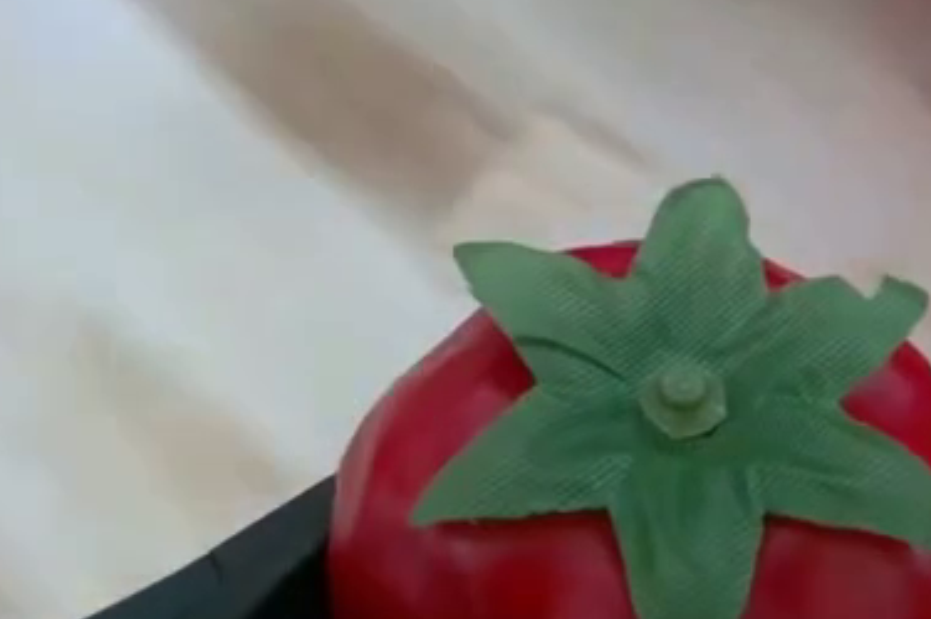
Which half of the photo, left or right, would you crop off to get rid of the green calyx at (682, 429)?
right
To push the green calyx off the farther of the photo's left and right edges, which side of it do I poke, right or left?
right
